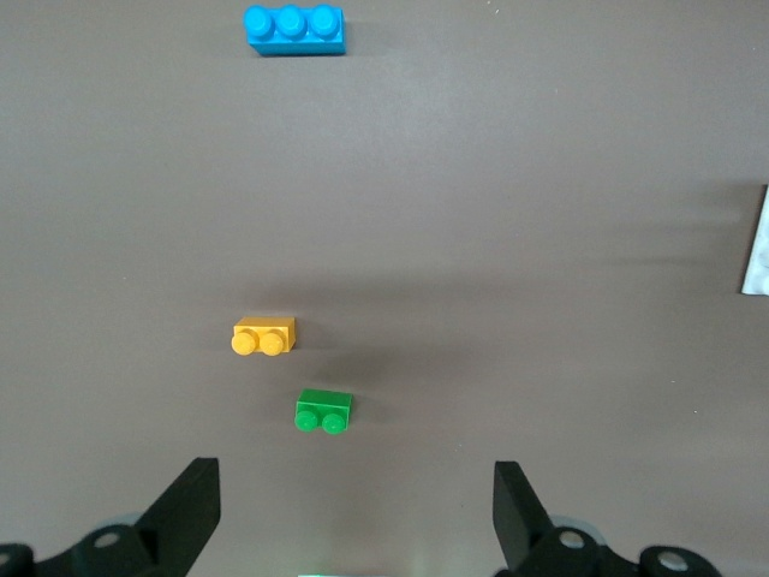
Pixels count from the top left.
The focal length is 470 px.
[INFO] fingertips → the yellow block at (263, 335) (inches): 15.3
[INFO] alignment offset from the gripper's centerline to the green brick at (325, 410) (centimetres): 6.4 to the left, 10.7 down
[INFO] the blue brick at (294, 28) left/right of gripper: left
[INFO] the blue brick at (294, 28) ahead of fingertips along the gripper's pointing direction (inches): 12.2
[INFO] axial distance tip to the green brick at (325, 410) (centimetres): 37.2
